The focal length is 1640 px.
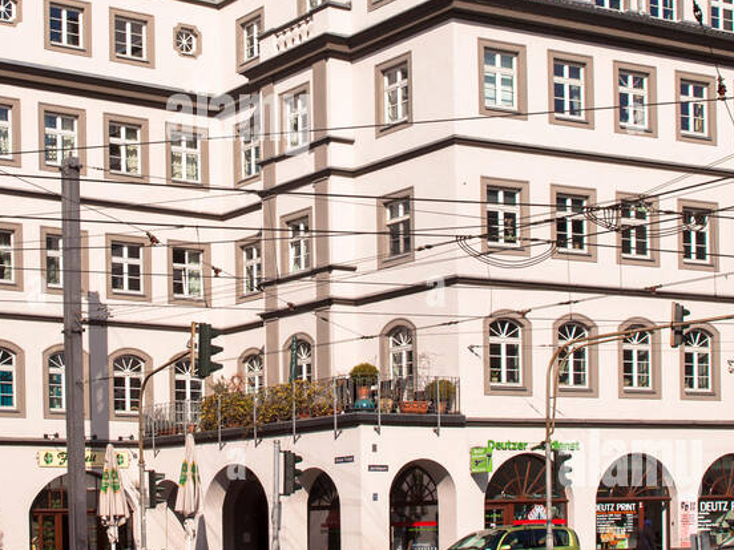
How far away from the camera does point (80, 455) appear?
42.5 meters

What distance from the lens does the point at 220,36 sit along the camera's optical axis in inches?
2134

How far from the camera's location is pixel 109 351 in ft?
167

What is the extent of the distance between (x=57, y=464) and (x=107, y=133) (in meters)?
10.4

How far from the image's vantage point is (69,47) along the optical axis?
166ft

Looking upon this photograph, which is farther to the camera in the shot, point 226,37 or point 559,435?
point 226,37

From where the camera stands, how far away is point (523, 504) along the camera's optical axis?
4447 centimetres

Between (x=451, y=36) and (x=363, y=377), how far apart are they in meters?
9.36

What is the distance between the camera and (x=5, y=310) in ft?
159

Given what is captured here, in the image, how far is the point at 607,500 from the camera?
45949mm

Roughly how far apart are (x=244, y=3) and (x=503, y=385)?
16.9 metres

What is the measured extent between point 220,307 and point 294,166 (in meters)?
6.98

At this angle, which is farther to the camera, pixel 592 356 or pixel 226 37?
pixel 226 37

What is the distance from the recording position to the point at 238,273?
52.6 meters

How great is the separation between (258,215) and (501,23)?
1126 centimetres

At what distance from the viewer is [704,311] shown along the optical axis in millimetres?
48101

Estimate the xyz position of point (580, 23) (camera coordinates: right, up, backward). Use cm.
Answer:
(596, 706, -4619)

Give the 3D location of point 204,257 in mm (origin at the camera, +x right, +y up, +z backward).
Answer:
(-5273, 576, -52990)

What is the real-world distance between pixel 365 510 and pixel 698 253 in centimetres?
1345

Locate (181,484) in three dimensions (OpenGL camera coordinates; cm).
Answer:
(-534, -602, -4736)
